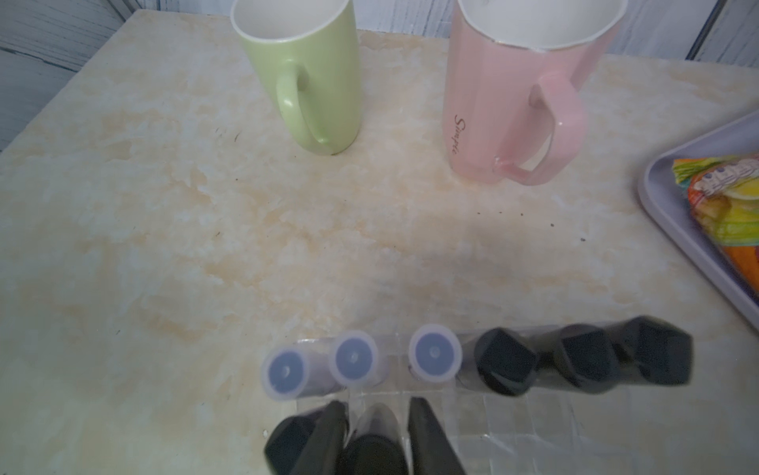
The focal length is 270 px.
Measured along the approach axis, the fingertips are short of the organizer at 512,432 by 0.037m.
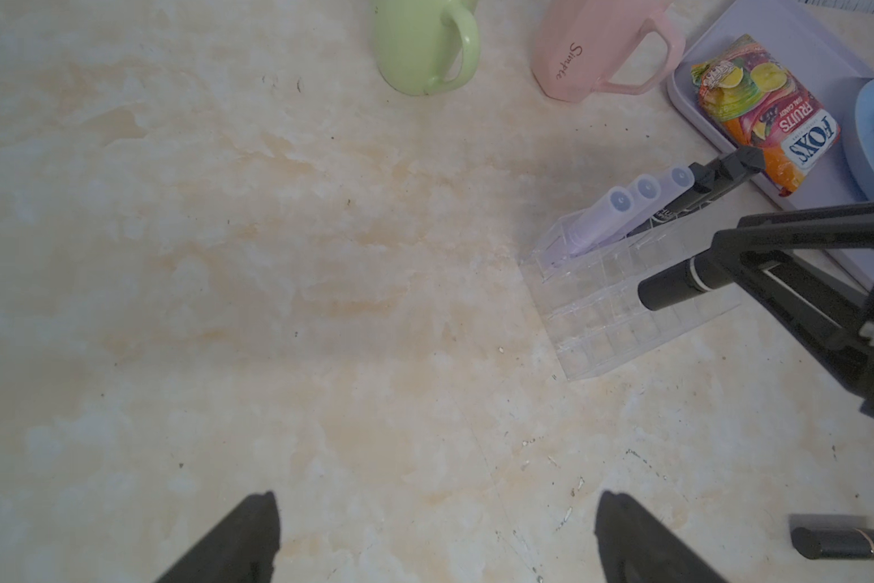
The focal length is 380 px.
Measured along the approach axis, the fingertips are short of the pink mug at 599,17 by 0.264m.
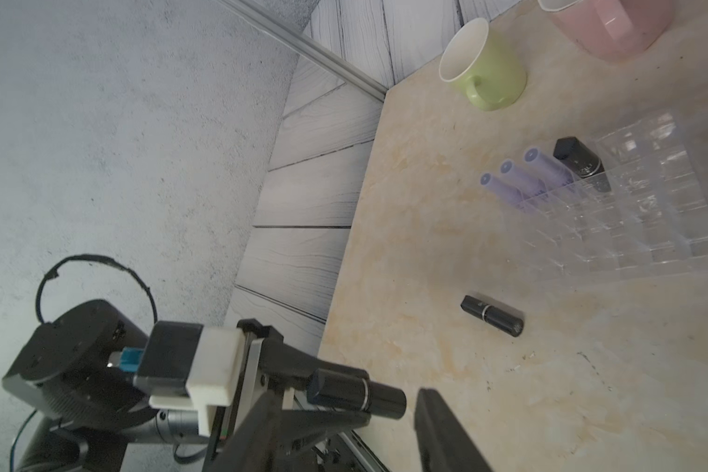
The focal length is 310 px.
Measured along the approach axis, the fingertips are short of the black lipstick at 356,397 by 0.076m.
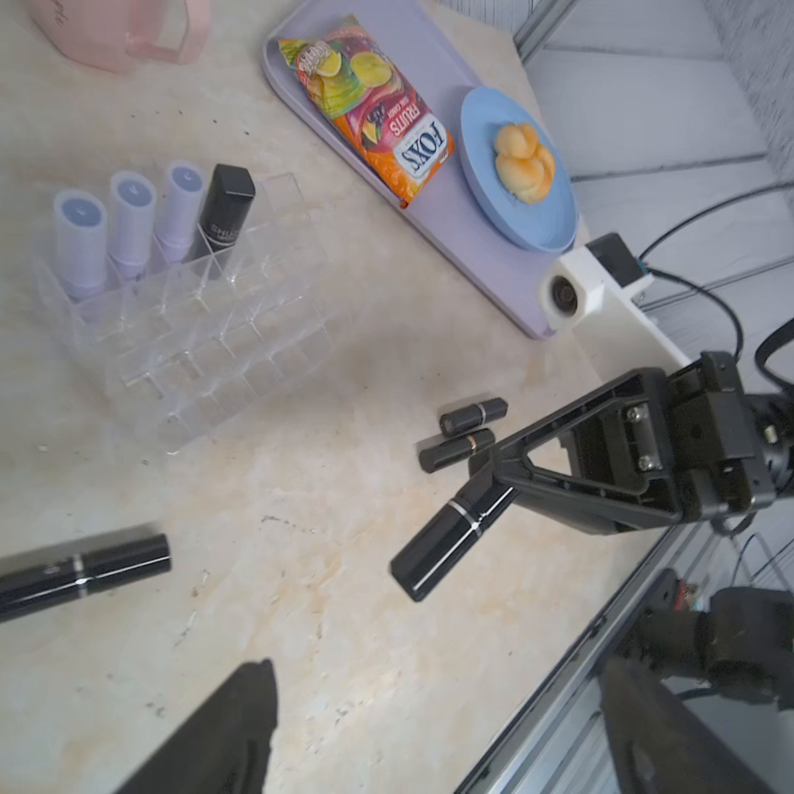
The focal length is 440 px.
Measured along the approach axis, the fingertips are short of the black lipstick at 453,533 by 0.083m.
